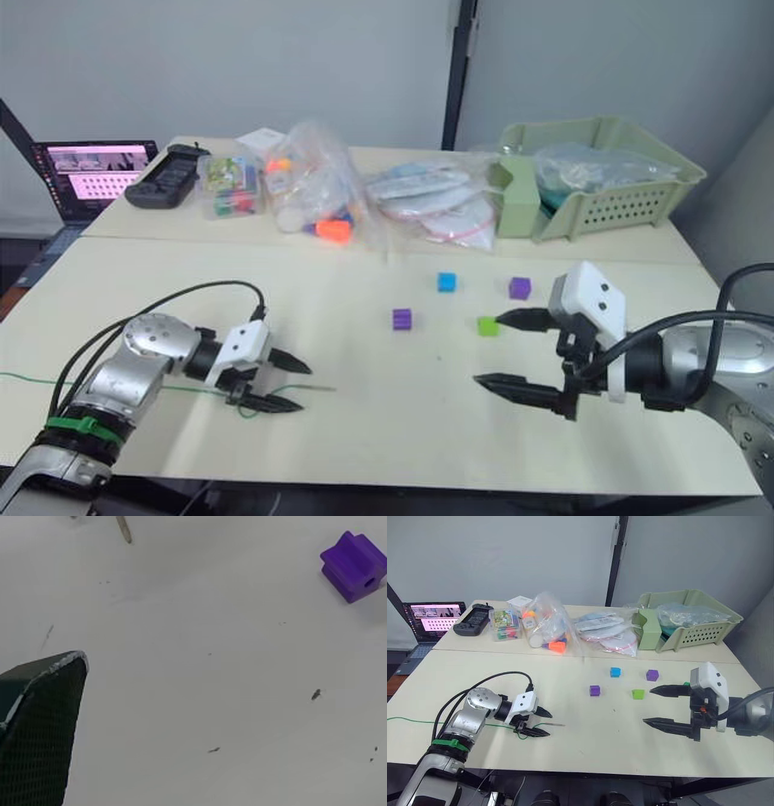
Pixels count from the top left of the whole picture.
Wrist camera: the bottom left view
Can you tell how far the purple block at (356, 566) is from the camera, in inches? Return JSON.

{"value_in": 10.7}

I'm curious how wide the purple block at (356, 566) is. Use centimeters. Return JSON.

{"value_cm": 3.2}

